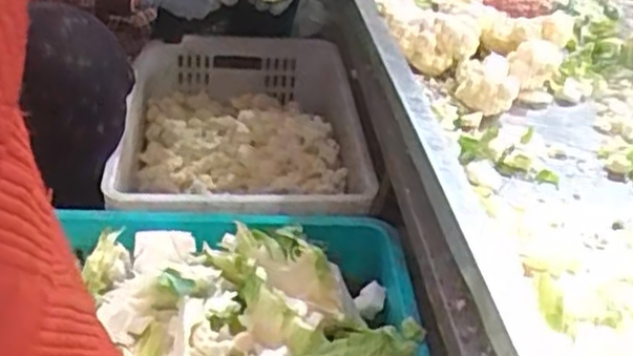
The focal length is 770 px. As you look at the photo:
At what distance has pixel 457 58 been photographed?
99.0 centimetres

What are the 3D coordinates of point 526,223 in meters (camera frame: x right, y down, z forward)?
(0.193, 0.042, 0.709)

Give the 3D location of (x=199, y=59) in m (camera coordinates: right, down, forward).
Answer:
(-0.212, -0.215, 1.397)

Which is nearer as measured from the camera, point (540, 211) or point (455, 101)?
point (540, 211)

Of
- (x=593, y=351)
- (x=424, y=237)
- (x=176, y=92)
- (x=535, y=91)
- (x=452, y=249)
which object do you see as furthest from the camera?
(x=176, y=92)

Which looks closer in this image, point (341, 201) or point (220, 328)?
point (220, 328)

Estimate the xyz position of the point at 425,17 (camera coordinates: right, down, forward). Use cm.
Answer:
(14.3, -21.0, 100.7)

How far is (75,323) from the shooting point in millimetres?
272

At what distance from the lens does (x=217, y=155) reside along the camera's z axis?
1185mm

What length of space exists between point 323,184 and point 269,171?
3.37 inches

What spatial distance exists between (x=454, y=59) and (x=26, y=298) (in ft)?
2.716

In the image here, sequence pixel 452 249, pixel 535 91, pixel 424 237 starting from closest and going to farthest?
pixel 452 249, pixel 424 237, pixel 535 91

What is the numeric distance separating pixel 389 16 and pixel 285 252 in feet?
1.229

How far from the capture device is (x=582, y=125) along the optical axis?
38.48 inches

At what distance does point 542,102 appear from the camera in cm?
99.9

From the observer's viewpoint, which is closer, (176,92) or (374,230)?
(374,230)

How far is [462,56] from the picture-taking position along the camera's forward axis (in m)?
0.987

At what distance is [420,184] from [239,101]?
722 mm

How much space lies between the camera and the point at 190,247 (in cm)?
87.6

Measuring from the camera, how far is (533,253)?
2.224 feet

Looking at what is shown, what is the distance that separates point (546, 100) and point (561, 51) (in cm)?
9.2

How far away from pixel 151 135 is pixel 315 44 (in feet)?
1.108

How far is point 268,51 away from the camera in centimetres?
139.4
